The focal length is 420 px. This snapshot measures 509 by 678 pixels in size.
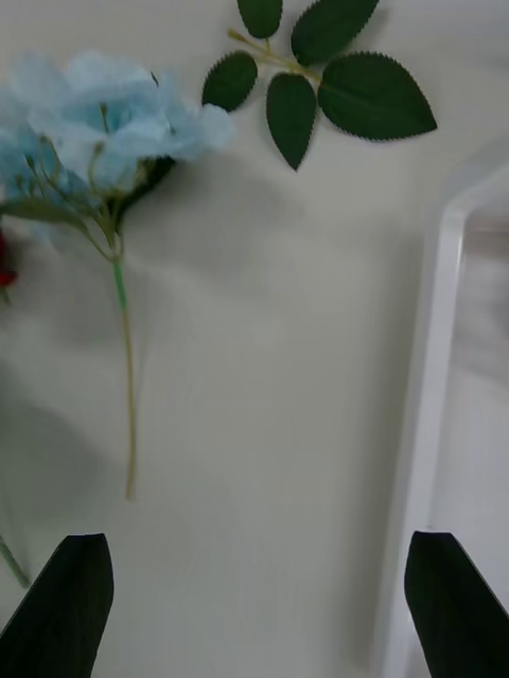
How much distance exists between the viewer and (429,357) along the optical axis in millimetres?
252

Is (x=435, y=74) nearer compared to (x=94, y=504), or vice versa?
(x=435, y=74)

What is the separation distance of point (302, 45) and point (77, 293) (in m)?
0.229

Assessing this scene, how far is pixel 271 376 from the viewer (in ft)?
0.918

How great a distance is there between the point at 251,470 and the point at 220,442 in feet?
0.096

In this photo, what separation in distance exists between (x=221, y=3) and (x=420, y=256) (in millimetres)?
218

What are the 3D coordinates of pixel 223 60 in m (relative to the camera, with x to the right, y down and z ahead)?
(-0.017, -0.184, 0.271)

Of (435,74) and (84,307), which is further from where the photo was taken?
(84,307)

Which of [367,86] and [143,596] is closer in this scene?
[367,86]

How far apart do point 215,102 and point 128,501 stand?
0.957ft

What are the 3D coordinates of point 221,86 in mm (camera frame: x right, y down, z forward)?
(-19, -170, 276)

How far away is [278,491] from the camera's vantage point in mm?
281

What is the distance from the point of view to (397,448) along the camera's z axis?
0.861 ft

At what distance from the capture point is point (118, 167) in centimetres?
23.6

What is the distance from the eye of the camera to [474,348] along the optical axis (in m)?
0.248

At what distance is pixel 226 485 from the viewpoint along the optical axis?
0.290 m

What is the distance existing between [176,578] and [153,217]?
0.263m

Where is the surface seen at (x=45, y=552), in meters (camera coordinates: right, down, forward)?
(-0.163, 0.169, 0.329)

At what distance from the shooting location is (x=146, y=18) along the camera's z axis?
0.293 metres

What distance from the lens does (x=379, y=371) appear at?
263 millimetres

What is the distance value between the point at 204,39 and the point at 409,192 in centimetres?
17.6
